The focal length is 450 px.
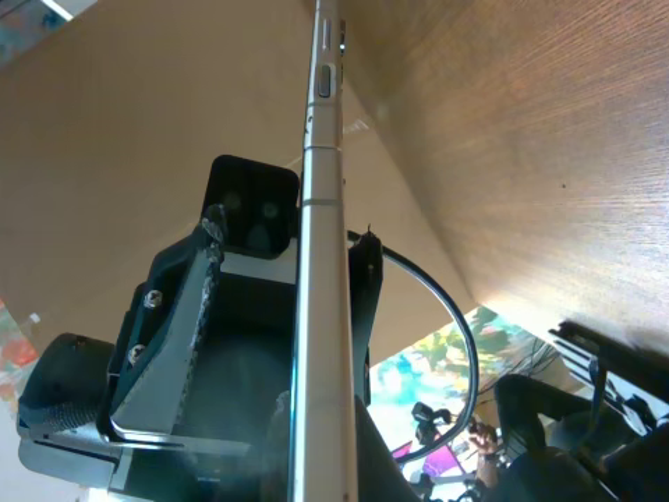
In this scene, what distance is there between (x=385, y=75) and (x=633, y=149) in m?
0.40

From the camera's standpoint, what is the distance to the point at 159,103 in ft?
2.65

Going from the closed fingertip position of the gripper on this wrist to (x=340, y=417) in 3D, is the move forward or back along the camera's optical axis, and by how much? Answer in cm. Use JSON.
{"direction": "back", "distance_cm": 2.9}

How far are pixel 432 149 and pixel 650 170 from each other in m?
0.34

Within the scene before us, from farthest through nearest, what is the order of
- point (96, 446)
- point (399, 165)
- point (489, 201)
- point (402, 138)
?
point (399, 165), point (402, 138), point (489, 201), point (96, 446)

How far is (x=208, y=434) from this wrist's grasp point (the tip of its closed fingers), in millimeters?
79

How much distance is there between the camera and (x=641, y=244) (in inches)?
11.77

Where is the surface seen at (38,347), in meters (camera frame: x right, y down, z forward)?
(-0.574, 0.188, 0.861)

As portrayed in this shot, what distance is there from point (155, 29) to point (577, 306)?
79.6 cm

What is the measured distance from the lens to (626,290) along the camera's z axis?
1.134ft

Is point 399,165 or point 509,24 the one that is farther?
point 399,165

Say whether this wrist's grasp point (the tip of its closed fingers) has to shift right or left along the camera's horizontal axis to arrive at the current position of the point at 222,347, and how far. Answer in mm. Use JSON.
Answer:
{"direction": "left", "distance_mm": 42}

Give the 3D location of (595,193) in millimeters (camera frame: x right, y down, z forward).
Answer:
(181, -40, 314)

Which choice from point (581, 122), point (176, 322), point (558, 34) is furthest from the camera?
point (581, 122)

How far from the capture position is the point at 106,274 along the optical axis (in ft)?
2.76

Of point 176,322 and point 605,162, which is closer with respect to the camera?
point 176,322

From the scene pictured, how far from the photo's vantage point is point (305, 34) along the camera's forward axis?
798 mm

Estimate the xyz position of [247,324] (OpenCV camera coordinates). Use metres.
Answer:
(-0.036, 0.030, 0.185)

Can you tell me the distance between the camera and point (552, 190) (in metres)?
0.37

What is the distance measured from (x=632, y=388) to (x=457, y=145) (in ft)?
0.93

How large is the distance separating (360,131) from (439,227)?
22.5 centimetres

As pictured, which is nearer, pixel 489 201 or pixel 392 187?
pixel 489 201

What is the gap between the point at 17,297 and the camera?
85.1 cm

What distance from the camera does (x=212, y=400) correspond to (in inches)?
6.42

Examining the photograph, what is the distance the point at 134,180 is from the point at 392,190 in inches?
18.62

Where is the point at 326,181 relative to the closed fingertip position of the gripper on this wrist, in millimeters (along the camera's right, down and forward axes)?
(0, -49, 1)

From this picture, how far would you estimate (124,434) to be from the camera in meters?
0.15
